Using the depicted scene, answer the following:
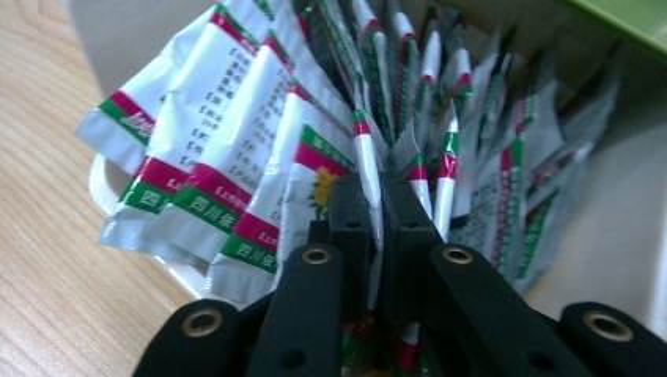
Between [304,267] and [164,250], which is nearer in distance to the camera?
[304,267]

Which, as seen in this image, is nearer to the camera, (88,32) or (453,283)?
(453,283)

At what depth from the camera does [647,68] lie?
9.7 centimetres

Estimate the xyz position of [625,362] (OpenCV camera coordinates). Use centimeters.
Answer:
(4.2, 2.5, 4.9)

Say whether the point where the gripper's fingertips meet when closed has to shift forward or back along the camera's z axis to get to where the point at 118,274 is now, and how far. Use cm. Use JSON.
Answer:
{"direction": "forward", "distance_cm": 3.2}

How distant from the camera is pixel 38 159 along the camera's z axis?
16.7 centimetres

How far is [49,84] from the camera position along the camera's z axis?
0.193 metres

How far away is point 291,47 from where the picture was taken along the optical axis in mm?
121

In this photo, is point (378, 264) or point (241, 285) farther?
point (241, 285)

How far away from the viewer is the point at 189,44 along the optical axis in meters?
0.100

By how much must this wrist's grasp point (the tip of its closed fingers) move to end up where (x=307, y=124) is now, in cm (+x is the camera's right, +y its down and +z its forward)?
(-1.7, -2.7, 0.1)

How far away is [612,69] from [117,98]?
14.5 centimetres

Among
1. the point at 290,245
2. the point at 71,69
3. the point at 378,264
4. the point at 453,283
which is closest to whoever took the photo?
the point at 453,283

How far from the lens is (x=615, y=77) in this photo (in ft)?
0.345

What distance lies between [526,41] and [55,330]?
0.693 ft

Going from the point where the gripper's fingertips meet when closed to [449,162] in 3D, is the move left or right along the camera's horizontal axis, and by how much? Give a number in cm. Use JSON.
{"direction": "right", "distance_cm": 2.2}

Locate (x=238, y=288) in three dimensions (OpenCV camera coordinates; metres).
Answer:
(-0.029, 0.031, 0.105)

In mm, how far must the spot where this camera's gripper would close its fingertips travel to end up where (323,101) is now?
41

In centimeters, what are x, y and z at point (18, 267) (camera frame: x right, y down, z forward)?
(-12.9, 3.3, 13.9)

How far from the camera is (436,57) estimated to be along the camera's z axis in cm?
11.5

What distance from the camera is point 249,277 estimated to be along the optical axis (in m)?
0.105

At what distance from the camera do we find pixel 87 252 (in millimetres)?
147

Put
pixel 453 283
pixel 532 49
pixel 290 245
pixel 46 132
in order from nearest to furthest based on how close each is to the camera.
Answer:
pixel 453 283
pixel 290 245
pixel 532 49
pixel 46 132

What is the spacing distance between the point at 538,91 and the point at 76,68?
0.245 meters

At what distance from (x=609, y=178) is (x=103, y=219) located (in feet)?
0.651

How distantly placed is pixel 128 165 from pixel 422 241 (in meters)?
0.077
